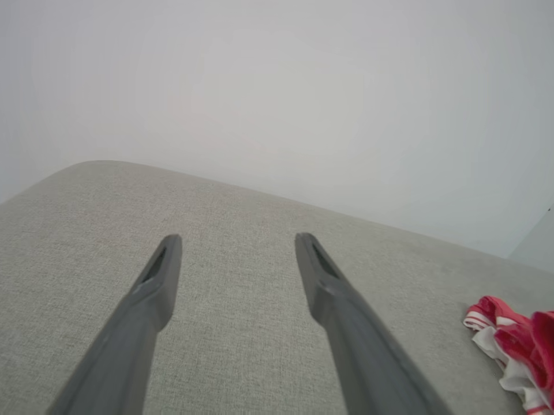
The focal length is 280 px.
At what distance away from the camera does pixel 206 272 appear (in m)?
0.27

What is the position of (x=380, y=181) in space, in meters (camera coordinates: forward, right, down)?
(0.681, 0.237, -0.060)

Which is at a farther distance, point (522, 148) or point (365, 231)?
point (522, 148)

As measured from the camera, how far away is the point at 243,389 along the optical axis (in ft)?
0.63

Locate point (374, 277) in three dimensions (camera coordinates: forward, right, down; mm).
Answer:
(344, 114, 82)

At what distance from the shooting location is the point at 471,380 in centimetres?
25.6

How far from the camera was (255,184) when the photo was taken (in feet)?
2.16

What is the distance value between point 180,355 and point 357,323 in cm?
17.6

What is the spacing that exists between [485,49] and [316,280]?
70.4 cm

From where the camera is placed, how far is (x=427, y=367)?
25.3 cm

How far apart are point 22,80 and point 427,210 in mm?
955

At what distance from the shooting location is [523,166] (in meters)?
0.69

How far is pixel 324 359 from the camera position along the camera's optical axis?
0.23 metres

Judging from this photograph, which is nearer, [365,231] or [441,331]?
[441,331]

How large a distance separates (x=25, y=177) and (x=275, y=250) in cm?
68.2

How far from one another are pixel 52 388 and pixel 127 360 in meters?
0.16

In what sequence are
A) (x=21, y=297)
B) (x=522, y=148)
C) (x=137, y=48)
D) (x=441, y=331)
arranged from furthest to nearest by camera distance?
(x=522, y=148) > (x=137, y=48) > (x=441, y=331) > (x=21, y=297)

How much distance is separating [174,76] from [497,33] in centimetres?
61.7

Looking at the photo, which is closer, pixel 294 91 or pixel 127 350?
pixel 127 350

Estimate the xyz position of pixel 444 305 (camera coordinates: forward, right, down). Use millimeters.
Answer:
(337, 191, 111)

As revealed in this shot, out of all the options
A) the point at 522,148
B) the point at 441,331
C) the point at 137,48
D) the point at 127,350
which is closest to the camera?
the point at 127,350

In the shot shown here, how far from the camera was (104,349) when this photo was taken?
0.186 feet

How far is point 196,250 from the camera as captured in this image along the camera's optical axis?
0.29 m
